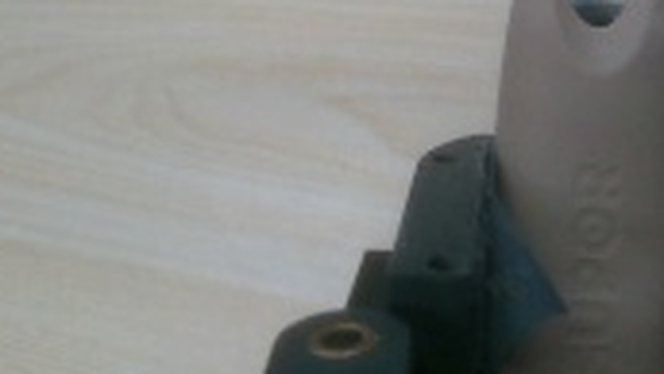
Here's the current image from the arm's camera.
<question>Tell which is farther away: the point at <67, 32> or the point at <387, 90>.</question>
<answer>point at <67, 32></answer>
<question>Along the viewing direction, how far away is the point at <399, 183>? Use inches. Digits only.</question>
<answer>10.5</answer>
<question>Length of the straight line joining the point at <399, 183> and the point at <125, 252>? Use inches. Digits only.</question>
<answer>3.8</answer>
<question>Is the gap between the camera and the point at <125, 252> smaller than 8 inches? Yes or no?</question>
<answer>No</answer>
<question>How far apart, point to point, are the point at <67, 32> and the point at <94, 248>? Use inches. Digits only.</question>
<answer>4.1</answer>
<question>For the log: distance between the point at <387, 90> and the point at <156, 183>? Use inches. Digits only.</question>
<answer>3.4</answer>
